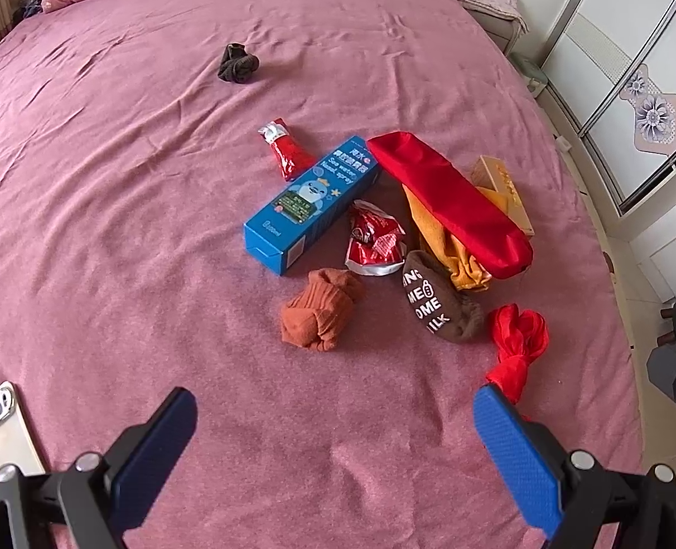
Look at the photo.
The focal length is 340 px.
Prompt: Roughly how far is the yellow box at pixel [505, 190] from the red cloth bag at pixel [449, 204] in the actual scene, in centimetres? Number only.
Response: 13.7

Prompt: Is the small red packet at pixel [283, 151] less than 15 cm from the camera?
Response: No

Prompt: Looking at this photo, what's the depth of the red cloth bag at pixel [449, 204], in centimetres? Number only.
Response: 29.0

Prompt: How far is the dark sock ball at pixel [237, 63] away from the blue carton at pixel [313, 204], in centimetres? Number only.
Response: 29.6

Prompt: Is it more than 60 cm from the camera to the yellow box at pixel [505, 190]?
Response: No

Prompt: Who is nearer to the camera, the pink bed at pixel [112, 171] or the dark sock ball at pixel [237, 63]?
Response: pink bed

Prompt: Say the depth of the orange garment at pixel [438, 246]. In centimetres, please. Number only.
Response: 30.8

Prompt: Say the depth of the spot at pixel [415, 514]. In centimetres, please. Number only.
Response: 23.0

